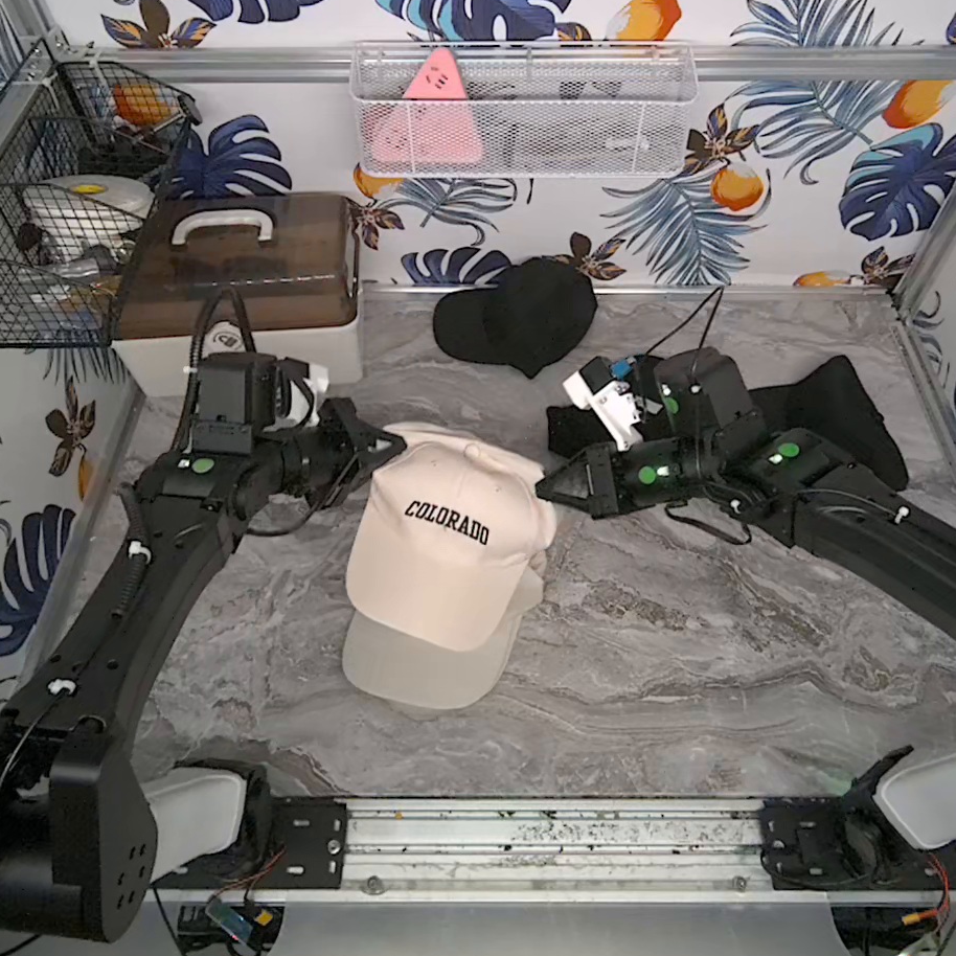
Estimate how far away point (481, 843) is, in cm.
77.3
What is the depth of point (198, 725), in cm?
83.8
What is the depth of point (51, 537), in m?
0.980
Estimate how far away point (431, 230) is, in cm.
118.1
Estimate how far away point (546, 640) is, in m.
0.893
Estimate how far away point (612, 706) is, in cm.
84.9
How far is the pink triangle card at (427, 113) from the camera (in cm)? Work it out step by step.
Edges: (427, 60), (427, 166)
Real span ≈ 11.9 cm
Span in the image = 166 - 60 = 106 px
Focal length ≈ 780 px
Distance from the camera = focal length × real span / span in the image = 780 × 11.9 / 106 = 87.6 cm
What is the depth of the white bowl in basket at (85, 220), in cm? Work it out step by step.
Edges: (27, 220), (143, 220)
Real span ≈ 12.3 cm
Span in the image = 143 - 27 = 116 px
Distance from the camera = focal length × real span / span in the image = 780 × 12.3 / 116 = 82.7 cm
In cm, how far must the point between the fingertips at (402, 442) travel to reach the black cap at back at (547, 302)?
45.9
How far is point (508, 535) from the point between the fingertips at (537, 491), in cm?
5.1
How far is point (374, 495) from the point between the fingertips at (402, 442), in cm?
6.2
